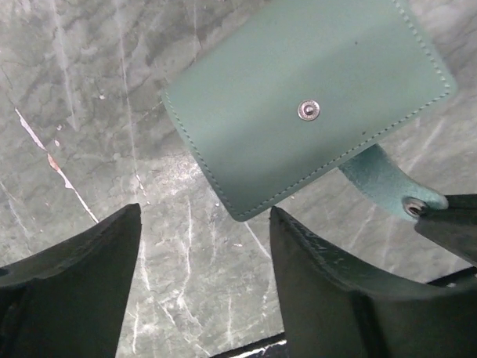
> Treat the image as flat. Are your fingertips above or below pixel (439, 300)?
The fingertips appear above pixel (439, 300) in the image.
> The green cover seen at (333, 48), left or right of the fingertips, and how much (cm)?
5.2 cm to the right.
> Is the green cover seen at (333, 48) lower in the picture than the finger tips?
No.
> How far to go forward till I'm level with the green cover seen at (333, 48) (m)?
About 0.043 m along the axis.
